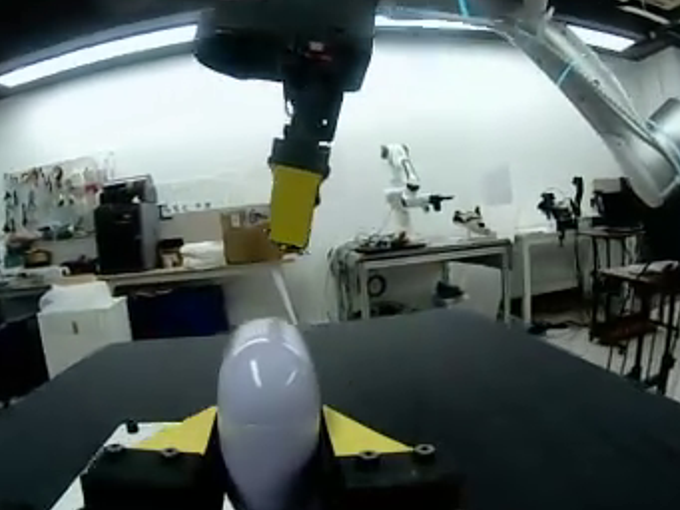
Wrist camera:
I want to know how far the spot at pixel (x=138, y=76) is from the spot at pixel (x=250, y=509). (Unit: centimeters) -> 364.9
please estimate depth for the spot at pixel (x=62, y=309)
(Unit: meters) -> 1.851
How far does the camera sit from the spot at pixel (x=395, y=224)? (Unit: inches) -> 119.6
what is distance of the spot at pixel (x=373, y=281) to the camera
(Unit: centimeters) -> 301.6
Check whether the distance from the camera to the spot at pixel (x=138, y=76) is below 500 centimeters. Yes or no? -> Yes
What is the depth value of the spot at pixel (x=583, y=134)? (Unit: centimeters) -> 332.7
